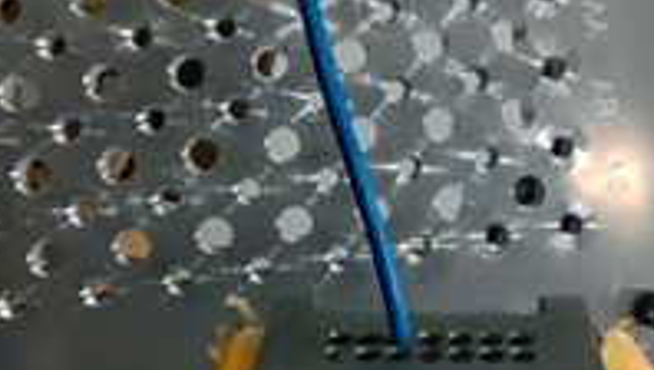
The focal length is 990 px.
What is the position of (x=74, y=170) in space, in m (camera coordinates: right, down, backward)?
(-0.061, -0.003, -0.247)

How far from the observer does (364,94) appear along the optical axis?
0.248m

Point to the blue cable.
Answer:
(328, 71)

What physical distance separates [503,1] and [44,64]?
11.2 centimetres

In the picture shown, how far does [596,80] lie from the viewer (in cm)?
24.9

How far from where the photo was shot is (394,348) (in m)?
0.117

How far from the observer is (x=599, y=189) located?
25.0 centimetres

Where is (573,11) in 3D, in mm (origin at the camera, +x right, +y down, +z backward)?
(62, -44, -248)

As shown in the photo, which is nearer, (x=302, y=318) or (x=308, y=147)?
(x=302, y=318)

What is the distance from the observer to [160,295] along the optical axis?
0.249 m

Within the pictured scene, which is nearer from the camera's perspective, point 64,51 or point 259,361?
point 259,361

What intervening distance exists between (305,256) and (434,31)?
0.211 ft

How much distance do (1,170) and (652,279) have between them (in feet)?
0.538

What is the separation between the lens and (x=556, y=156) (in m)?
0.250

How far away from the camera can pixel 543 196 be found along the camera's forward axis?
0.251 metres

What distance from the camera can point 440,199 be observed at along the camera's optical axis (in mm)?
249
